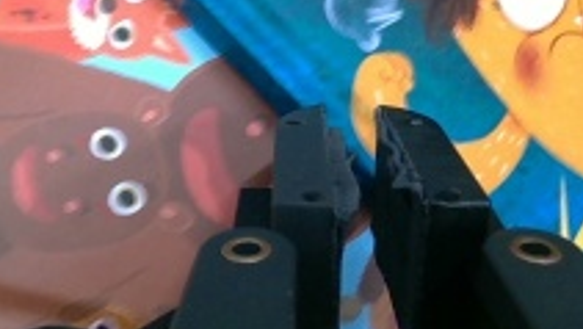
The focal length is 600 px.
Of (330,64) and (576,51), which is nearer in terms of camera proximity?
(330,64)

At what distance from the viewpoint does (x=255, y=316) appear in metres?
0.061

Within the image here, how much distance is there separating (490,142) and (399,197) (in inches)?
1.85

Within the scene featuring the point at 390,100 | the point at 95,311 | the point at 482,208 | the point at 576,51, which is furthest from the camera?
the point at 576,51

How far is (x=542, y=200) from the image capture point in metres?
0.123

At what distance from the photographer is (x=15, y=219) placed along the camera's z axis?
0.093 meters

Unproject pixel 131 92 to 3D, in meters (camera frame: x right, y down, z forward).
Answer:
(-0.028, -0.013, 0.105)

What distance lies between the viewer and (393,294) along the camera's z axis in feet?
0.282

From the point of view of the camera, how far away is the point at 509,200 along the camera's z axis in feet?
0.392

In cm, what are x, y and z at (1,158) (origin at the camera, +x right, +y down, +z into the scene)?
(-4.6, -0.1, 9.5)

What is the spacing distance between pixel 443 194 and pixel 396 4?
0.198 ft

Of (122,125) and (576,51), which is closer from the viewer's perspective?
(122,125)

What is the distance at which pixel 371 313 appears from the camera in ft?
0.364

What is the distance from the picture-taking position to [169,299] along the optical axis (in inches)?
3.89

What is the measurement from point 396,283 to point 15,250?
5.8 cm

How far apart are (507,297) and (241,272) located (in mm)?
29

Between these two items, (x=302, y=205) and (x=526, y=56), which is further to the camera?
(x=526, y=56)

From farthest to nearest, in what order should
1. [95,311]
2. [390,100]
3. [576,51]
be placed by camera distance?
[576,51]
[390,100]
[95,311]

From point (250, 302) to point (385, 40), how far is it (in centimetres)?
7.2

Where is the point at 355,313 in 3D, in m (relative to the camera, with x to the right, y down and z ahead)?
(0.012, 0.027, 0.110)

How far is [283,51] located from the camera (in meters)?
0.110

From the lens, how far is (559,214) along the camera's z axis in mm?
123

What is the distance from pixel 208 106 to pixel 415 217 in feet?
0.160
